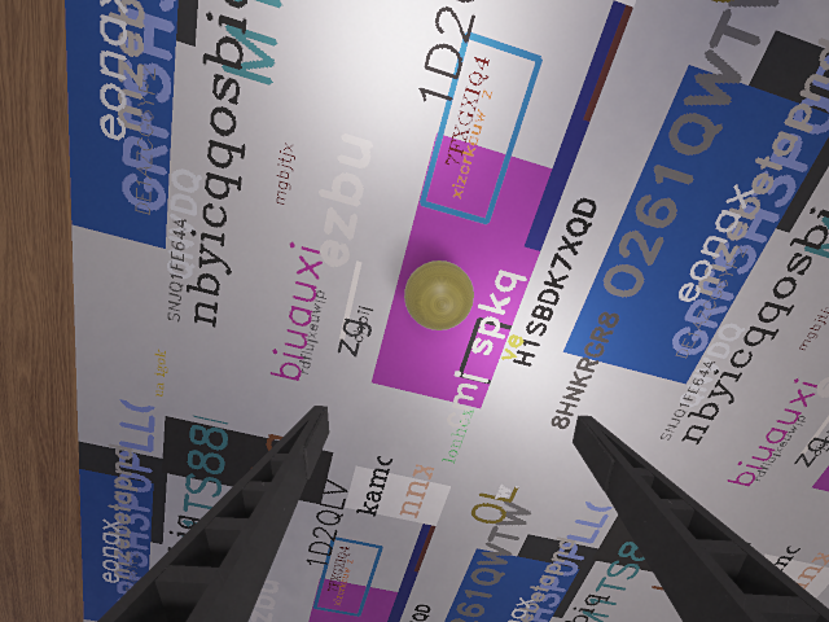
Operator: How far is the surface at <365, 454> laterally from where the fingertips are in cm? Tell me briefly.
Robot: Roughly 5.5 cm left for the surface at <365, 454>.
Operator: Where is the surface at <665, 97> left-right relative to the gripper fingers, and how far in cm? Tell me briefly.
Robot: 13.1 cm right, more or less.
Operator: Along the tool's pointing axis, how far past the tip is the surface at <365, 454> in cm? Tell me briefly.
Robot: 11.9 cm.
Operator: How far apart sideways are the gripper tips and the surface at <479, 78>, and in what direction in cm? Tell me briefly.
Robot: Maybe 2.2 cm right.
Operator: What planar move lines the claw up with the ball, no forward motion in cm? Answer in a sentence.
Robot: Translate 0.0 cm left and 2.1 cm up.
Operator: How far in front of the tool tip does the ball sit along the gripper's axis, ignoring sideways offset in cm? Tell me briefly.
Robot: Still 8.2 cm.
